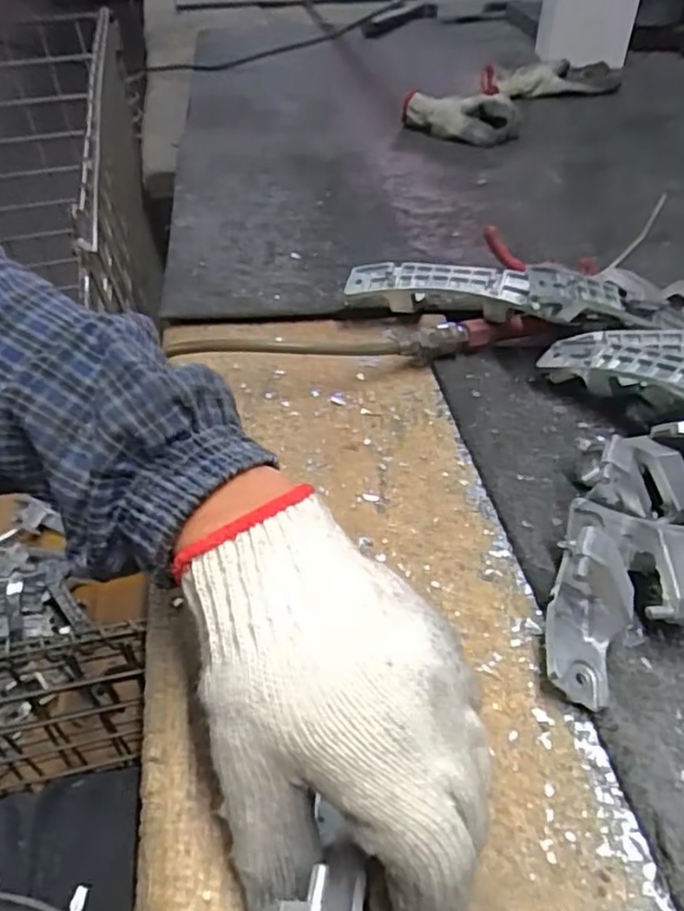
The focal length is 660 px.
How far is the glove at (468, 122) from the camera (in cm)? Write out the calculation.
Edges: (401, 117), (520, 121)
Real size ≈ 15.5 cm
Size in pixels = √((520 − 401)² + (121 − 117)²) = 119 px
Distance = focal length × real size ÷ size in pixels = 660 × 15.5 ÷ 119 = 86.0 cm
